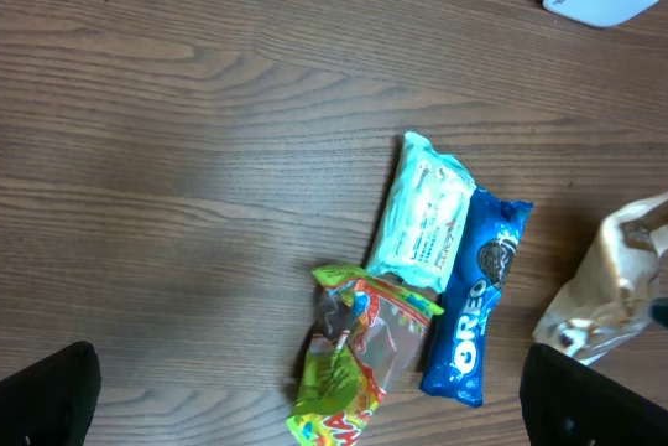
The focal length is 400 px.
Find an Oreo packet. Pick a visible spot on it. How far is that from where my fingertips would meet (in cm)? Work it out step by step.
Where the fingertips would meet: pixel (300, 366), depth ≈ 9.5 cm
Oreo packet: pixel (496, 218), depth ≈ 34.3 cm
Ahead = object depth - fingertip depth = 34.3 - 9.5 = 24.8 cm
Right of the fingertips ≈ 16.6 cm
Down from the fingertips ≈ -3.9 cm
Distance = sqrt(ahead^2 + right^2 + down^2) = sqrt(24.8^2 + 16.6^2 + (-3.9)^2) = 30.1 cm
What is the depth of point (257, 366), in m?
0.351
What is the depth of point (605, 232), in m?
0.343
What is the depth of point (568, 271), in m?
0.408
